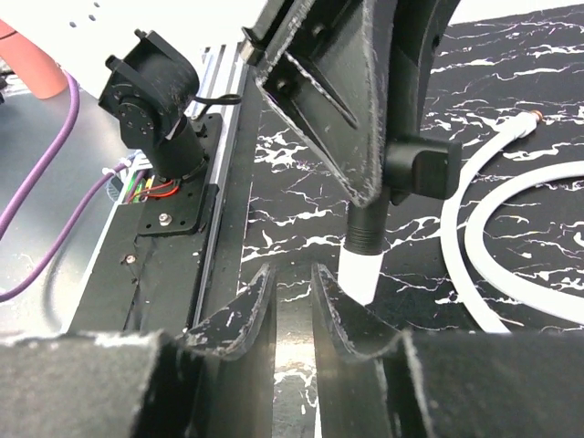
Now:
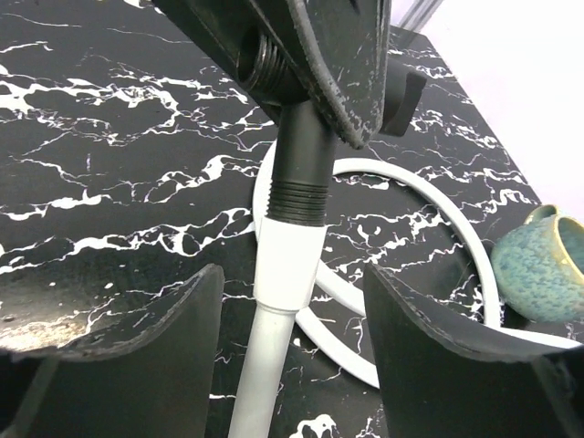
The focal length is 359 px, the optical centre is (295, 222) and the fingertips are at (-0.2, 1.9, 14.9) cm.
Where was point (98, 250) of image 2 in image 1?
[320, 245]
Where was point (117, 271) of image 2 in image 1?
[329, 259]
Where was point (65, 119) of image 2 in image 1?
[311, 164]
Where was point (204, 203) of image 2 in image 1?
[399, 213]
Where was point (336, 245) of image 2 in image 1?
[537, 252]
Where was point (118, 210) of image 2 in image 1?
[335, 219]
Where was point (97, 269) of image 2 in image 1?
[317, 256]
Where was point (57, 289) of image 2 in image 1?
[294, 266]
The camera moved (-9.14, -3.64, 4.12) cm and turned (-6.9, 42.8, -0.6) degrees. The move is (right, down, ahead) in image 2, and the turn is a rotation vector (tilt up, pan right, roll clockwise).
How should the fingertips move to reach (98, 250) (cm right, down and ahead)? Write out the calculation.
In image 1: (320, 245)
Lens distortion: small
Without the rotation = (320, 245) rotated by (6.9, -42.8, 0.6) degrees = (6, 198)
Shift in x = 6 − 98 = -92 px
Pixels from centre = 6 − 295 = -289 px
Depth = (focal length × move right − pixels from centre × move ahead) / shift = (359 × (-9.14) − (-289) × 4.12) / (-92) = (-3281.26 − (-1190.68)) / (-92) = -2090.58 / (-92) = 22.7 cm
Right of the camera = (x − centre x) × depth / focal length = (98 − 295) × 22.7 / 359 = -12.5 cm
Down from the camera = (y − centre y) × depth / focal length = (250 − 222) × 22.7 / 359 = 1.8 cm
Offset = (right, down, depth) − fingertips = (-12.5, 1.8, 22.7) − (-0.2, 1.9, 14.9) = (-12.3, -0.1, 7.8) cm
Is that point where the fingertips would close? no
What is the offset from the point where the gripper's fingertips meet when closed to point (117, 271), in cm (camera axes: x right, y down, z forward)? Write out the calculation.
In image 1: (329, 259)
Lens distortion: small
Without the rotation = (329, 259) rotated by (6.9, -42.8, 0.6) degrees = (21, 216)
Shift in x = 21 − 117 = -96 px
Pixels from centre = 21 − 295 = -274 px
Depth = (focal length × move right − pixels from centre × move ahead) / shift = (359 × (-9.14) − (-274) × 4.12) / (-96) = (-3281.26 − (-1128.88)) / (-96) = -2152.38 / (-96) = 22.4 cm
Right of the camera = (x − centre x) × depth / focal length = (117 − 295) × 22.4 / 359 = -11.1 cm
Down from the camera = (y − centre y) × depth / focal length = (271 − 222) × 22.4 / 359 = 3.1 cm
Offset = (right, down, depth) − fingertips = (-11.1, 3.1, 22.4) − (-0.2, 1.9, 14.9) = (-10.9, 1.2, 7.5) cm
Is that point where the fingertips would close? no
